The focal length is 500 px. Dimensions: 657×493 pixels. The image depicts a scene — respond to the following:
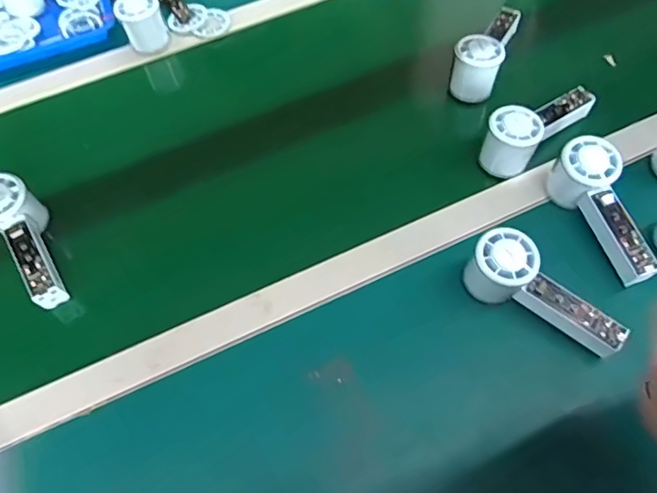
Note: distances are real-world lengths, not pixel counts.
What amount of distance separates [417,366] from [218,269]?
264mm

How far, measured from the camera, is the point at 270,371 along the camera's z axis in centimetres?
46.1

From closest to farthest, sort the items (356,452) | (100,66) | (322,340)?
(356,452), (322,340), (100,66)

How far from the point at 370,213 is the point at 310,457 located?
28.6 centimetres

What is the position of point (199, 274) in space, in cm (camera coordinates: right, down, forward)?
(-15.2, 3.4, 59.6)

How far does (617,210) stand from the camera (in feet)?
1.676

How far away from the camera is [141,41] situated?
0.705m

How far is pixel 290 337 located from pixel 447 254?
0.586 ft

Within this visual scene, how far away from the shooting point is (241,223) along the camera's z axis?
61.3 cm

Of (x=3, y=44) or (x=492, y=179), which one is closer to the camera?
(x=492, y=179)

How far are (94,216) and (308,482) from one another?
1.287 feet

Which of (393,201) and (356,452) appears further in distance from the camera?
(393,201)

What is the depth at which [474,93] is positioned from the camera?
0.629 m

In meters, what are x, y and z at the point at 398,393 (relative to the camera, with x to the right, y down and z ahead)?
(0.066, 0.139, 0.470)

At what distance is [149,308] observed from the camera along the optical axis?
567 millimetres

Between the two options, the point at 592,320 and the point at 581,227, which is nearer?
the point at 592,320

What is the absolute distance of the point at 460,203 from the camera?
0.548m

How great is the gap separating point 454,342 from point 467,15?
0.808 m

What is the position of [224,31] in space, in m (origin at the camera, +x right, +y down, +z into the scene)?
(-0.150, -0.310, 0.743)

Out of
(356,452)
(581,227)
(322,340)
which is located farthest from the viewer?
(581,227)

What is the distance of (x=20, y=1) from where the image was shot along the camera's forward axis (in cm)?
75.8

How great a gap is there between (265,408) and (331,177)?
0.283 metres

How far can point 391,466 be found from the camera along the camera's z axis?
43.5 centimetres
